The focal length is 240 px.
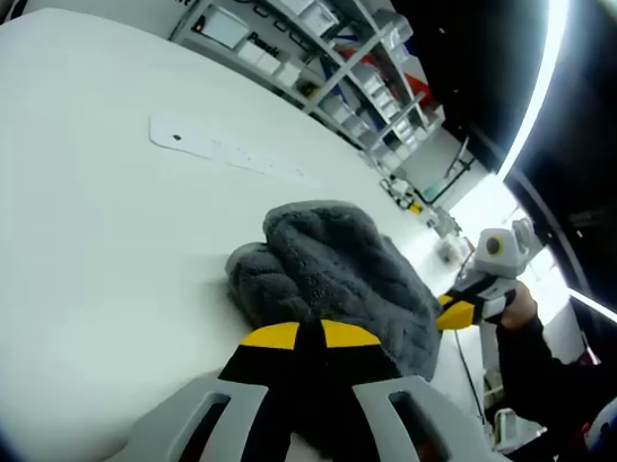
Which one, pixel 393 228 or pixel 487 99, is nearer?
pixel 393 228

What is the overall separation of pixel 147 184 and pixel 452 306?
0.317 meters

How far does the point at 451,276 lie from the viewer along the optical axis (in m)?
0.888

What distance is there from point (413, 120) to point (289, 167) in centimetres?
474.7

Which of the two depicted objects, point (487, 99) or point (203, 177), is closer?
point (203, 177)

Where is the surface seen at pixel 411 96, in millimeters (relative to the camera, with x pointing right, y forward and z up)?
(1564, 2932, 1984)

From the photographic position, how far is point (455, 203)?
16.919 ft

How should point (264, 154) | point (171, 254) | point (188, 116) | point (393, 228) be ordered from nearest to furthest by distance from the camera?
1. point (171, 254)
2. point (188, 116)
3. point (264, 154)
4. point (393, 228)

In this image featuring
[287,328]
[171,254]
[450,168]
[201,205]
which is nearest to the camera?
[287,328]

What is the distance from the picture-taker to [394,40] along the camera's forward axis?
1.952m

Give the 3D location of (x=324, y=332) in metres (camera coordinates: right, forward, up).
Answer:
(0.007, 0.095, -0.043)

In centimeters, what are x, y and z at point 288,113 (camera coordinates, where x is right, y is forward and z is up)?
(-6.7, 74.9, 40.1)

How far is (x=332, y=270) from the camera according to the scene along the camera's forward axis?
136mm

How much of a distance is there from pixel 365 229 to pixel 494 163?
642.2 cm

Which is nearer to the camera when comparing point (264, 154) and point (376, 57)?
point (264, 154)

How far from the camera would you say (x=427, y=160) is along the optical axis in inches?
213.44

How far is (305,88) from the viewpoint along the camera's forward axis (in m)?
2.704

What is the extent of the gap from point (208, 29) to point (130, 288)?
2.164 m

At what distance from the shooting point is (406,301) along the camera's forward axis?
152 millimetres

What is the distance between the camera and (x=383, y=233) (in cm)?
52.3

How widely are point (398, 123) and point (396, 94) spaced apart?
59.2cm

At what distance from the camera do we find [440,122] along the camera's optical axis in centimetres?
464.0

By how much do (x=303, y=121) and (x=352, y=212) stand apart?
0.778 m
